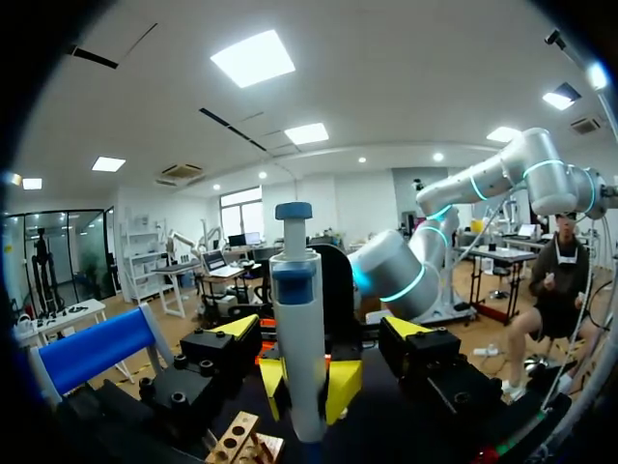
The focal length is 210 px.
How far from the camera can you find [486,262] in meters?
3.180

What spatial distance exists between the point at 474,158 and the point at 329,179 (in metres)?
3.948

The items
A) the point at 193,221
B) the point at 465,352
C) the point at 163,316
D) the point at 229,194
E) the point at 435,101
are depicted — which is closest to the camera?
the point at 465,352

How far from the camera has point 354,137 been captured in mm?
3232

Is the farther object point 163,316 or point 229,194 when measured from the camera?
point 229,194

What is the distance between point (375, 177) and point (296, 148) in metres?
2.492

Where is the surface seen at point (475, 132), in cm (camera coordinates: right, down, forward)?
(283.8, -197.7, 251.6)

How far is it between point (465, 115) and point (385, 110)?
4.303 ft

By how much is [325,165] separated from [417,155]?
215.4 cm

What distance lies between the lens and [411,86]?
5.423 feet

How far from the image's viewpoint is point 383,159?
4.348 m

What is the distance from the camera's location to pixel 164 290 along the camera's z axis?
149.66 inches

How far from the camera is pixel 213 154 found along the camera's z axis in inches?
119.03

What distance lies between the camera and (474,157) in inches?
145.03

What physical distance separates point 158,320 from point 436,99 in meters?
5.015

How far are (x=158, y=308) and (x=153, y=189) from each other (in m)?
2.837

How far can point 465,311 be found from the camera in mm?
1734

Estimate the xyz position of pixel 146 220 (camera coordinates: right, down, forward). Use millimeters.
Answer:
(-3895, -470, 3381)

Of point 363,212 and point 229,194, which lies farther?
point 229,194

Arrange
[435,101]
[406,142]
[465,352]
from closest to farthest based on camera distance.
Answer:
[465,352] → [435,101] → [406,142]

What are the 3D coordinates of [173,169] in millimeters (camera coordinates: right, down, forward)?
(-2868, -1416, 3097)

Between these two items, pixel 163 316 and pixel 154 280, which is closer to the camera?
pixel 163 316

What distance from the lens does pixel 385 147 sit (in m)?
3.449
